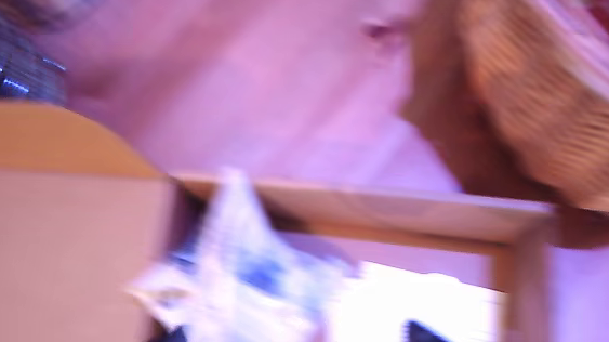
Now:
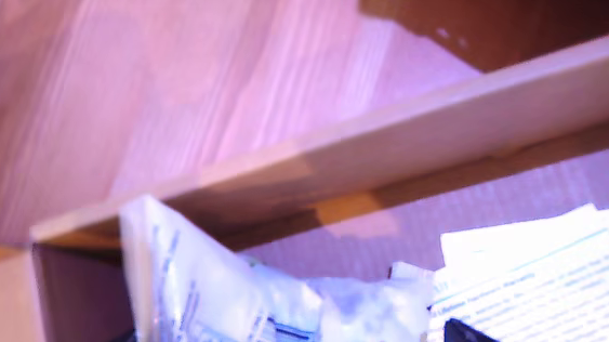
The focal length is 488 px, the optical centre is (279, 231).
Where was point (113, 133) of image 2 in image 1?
[225, 132]
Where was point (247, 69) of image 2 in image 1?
[315, 128]
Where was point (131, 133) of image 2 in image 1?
[236, 137]
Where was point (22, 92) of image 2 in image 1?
[179, 88]
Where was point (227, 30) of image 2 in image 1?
[312, 102]
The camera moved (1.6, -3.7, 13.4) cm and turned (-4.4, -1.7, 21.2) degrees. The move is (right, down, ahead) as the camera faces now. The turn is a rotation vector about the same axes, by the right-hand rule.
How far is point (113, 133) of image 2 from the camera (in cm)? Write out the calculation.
Same point in image 1: (225, 132)
Lens distortion: small
Corrected for the turn = (225, 132) rotated by (4.4, 1.7, -21.2) degrees = (199, 118)
Shift in x = 199 - 113 = 86 px
Pixels from centre = 199 - 279 = -80 px
Depth = (focal length * move right - pixels from centre * move ahead) / shift = (488 * 1.6 - (-80) * 13.4) / 86 = (780.8 - (-1072)) / 86 = 1852.8 / 86 = 21.5 cm
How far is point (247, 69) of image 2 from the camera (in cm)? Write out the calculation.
Same point in image 1: (315, 128)
Lens distortion: small
Corrected for the turn = (315, 128) rotated by (4.4, 1.7, -21.2) degrees = (283, 80)
Shift in x = 283 - 247 = 36 px
Pixels from centre = 283 - 279 = 4 px
Depth = (focal length * move right - pixels from centre * move ahead) / shift = (488 * 1.6 - 4 * 13.4) / 36 = (780.8 - 53.6) / 36 = 727.2 / 36 = 20.2 cm
